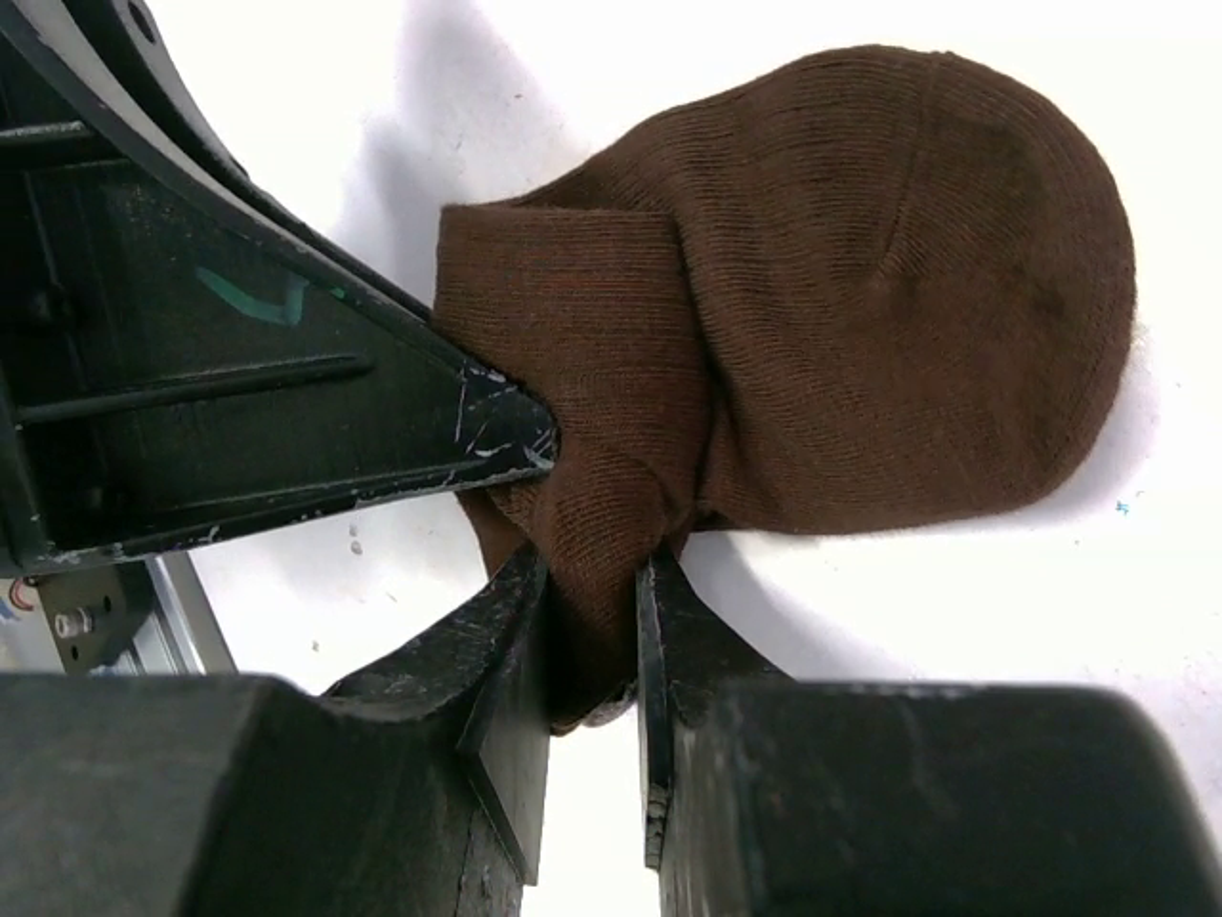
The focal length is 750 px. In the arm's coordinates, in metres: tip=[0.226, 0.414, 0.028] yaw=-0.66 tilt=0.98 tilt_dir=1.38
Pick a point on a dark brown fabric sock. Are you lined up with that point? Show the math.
Dark brown fabric sock: pixel (829, 304)
Spot straight below the gripper: (641, 538)
Gap right in the picture ≈ 0.045 m
Gap up in the picture ≈ 0.045 m
Picture right, in the arm's axes = (cos(yaw), sin(yaw)) = (cos(-0.66), sin(-0.66)) = (0.790, -0.613)
Picture up, in the arm's axes = (-sin(yaw), cos(yaw)) = (0.613, 0.790)
Move = gap right × picture right + gap up × picture up = 0.045 × (0.790, -0.613) + 0.045 × (0.613, 0.790) = (0.063, 0.008) m
Goal = tip + move = (0.226, 0.414) + (0.063, 0.008) = (0.289, 0.422) m
Distance to move = √(0.063² + 0.008²) = 0.064 m
Lined up (within 0.02 m)? 0.064 ≥ 0.02, so no
